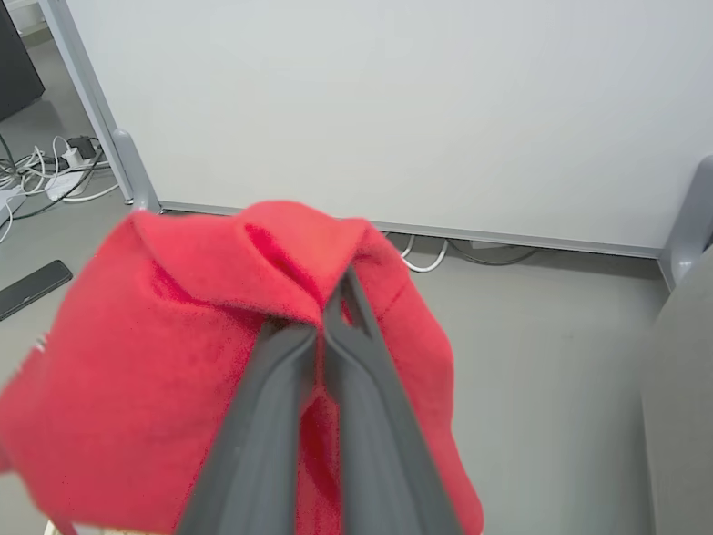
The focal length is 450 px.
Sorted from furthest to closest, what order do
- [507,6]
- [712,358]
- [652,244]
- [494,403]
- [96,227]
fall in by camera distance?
[96,227], [652,244], [494,403], [507,6], [712,358]

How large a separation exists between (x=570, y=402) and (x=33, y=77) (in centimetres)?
232.3

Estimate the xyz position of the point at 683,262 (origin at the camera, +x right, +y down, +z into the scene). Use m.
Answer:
(0.469, -0.008, 0.662)

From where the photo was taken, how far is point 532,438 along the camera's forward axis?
56.8cm

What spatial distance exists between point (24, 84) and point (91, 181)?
3.568 ft

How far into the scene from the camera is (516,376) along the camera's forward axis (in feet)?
2.076

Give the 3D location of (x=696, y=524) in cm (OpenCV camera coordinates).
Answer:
(23.2, 17.6, 31.6)

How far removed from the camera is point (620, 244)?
0.696 m

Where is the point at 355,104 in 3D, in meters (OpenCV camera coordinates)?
(-0.003, -0.241, 0.648)

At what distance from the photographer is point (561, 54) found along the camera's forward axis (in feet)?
1.766

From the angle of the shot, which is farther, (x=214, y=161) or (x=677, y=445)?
(x=214, y=161)

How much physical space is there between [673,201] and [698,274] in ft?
0.912

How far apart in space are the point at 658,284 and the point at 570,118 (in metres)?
0.338

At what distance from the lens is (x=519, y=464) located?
1.791 feet

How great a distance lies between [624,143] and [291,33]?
0.470 meters

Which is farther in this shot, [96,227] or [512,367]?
[96,227]

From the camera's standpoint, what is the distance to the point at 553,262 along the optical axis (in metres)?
0.796

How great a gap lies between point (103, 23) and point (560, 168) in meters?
0.738

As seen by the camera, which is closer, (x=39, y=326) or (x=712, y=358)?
(x=712, y=358)

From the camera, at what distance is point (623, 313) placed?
2.296 ft

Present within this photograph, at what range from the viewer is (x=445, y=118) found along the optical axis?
2.067ft

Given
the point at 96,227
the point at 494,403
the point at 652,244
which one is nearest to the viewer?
the point at 494,403

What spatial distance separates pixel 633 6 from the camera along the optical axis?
488mm
